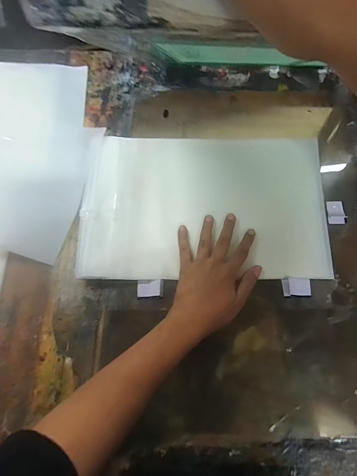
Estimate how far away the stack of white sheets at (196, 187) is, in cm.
46.2
